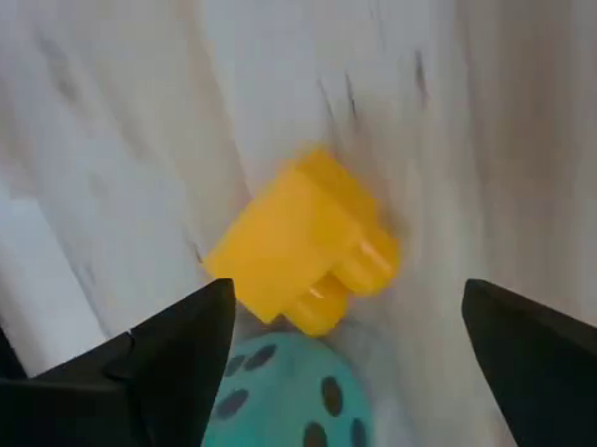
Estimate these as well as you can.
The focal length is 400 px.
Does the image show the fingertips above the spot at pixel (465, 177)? No.
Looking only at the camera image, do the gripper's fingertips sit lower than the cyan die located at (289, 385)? No.
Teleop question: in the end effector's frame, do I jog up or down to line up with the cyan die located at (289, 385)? Down.
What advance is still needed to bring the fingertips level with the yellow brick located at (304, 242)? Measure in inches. Approximately 1.7 in.
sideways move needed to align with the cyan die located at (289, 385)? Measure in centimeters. Left: 2.3 cm.
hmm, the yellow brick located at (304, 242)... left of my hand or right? Left.
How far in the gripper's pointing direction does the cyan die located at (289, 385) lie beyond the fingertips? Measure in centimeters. Approximately 4.5 cm.
